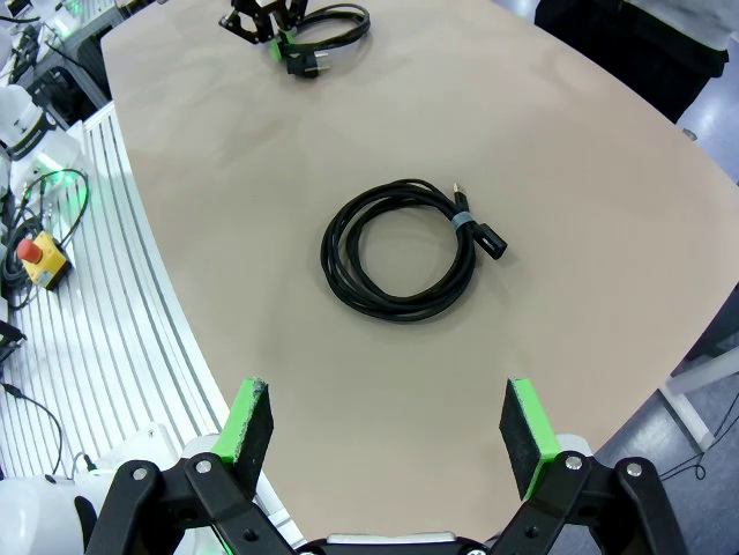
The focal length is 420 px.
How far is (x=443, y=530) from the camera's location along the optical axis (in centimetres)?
28.1

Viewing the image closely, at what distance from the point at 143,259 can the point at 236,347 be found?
359 millimetres

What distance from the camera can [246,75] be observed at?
0.531m

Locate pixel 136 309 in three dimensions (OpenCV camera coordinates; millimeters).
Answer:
(-362, 35, 575)

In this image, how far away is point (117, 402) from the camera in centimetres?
51.9

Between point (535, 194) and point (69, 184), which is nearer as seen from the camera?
point (535, 194)

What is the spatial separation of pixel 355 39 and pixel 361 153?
20.7 cm

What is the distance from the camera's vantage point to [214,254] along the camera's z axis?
0.411 m

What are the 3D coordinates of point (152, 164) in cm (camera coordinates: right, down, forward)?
(-29.1, -16.2, 48.8)

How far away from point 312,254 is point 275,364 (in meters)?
0.109

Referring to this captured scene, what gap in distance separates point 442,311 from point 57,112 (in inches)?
99.78

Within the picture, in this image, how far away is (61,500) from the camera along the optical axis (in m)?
0.269

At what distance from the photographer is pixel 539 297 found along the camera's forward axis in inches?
13.53

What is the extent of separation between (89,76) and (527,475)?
7.241 ft

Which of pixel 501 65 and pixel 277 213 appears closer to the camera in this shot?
pixel 277 213

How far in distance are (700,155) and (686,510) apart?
1.134 meters

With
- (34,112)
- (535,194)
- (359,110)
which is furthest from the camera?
(34,112)

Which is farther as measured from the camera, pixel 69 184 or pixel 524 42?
pixel 69 184

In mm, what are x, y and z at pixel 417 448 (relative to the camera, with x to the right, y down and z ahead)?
(36, 127, 310)

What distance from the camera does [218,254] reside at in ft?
1.344

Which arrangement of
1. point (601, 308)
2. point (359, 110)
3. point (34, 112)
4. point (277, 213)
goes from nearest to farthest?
point (601, 308) → point (277, 213) → point (359, 110) → point (34, 112)

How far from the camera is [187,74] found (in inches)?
22.28

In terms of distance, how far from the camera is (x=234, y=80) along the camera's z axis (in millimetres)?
531
